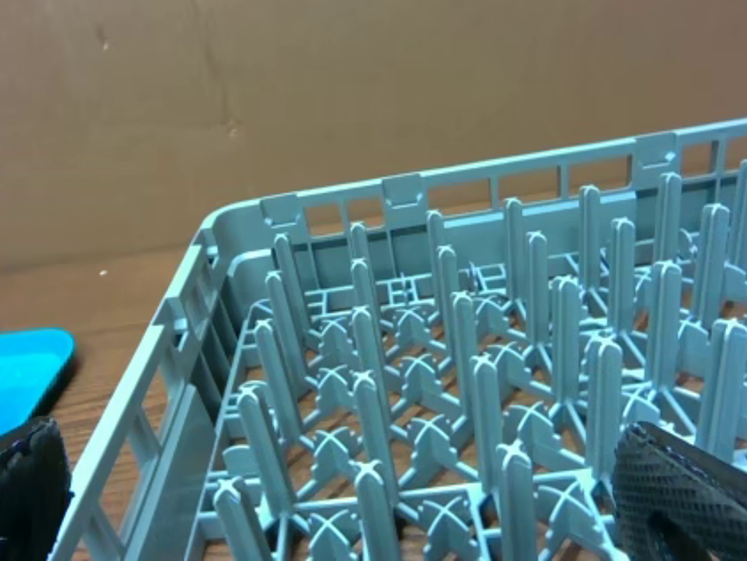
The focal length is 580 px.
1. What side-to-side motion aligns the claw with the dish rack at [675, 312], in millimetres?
183 mm to the right
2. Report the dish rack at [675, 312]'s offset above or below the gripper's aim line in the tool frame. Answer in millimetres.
94 mm down
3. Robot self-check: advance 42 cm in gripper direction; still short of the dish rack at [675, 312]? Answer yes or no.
no
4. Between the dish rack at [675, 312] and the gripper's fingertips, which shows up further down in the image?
the gripper's fingertips
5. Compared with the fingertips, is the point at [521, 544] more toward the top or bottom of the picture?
bottom
